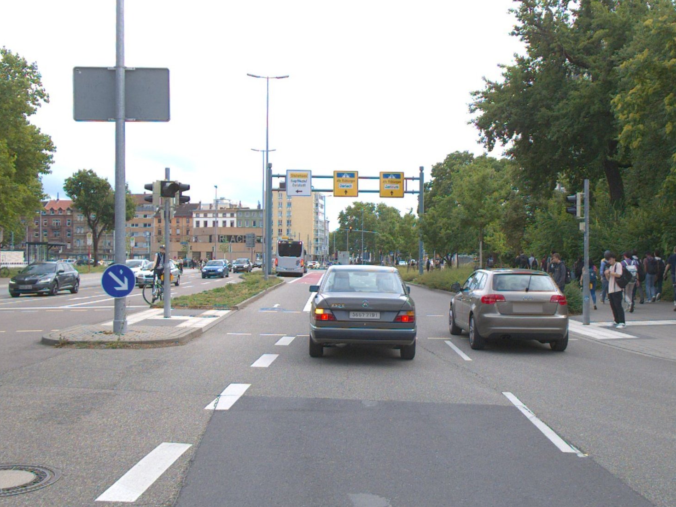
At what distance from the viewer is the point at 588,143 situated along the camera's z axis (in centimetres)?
3987

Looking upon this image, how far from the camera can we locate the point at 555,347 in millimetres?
13709

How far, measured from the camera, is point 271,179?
5173cm

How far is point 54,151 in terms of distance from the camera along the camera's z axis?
160 ft

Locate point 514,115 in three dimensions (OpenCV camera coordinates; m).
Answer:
(9.33, -6.97, 39.03)

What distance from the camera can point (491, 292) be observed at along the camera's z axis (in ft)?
42.0

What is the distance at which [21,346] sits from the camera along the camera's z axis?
483 inches

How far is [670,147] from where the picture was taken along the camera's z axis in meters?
26.7

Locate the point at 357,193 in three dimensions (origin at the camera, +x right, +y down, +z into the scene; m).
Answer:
(1.34, -4.03, 52.22)

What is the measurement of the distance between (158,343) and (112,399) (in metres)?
4.95

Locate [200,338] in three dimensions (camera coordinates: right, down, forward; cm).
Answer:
(-255, 151, 1392)

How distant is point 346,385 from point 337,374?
2.80 ft

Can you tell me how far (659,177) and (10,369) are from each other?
80.0 feet

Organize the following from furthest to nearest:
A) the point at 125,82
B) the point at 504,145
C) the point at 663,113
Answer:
the point at 504,145 → the point at 663,113 → the point at 125,82

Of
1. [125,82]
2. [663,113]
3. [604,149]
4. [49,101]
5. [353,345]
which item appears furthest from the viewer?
[49,101]

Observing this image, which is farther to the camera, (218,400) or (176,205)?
(176,205)

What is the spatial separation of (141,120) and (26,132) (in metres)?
35.5

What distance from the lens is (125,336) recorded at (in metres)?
12.9

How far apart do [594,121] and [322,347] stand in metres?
28.7

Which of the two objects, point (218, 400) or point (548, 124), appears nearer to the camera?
point (218, 400)

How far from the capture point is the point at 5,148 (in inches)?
1721

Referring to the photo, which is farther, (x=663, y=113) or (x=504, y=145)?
(x=504, y=145)

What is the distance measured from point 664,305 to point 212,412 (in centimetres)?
1934
